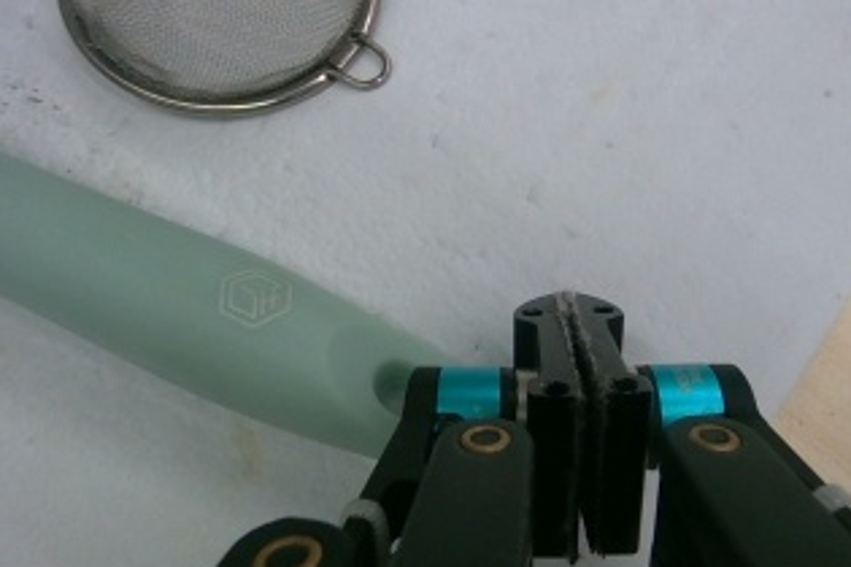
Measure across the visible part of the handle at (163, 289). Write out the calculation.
Real span: about 2.7 cm
Opposite edges: (132, 360), (191, 229)
Apparent span = sqrt((191 - 132)^2 + (360 - 229)^2) = 144 px
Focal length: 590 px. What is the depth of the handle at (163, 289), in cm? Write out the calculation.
Distance = focal length * real span / apparent span = 590 * 2.7 / 144 = 11.1 cm
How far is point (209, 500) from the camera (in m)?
0.10
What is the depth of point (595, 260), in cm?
12.1
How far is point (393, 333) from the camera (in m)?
0.10
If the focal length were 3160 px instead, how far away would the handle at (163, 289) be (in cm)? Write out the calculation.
Distance = focal length * real span / apparent span = 3160 * 2.7 / 144 = 59.2 cm
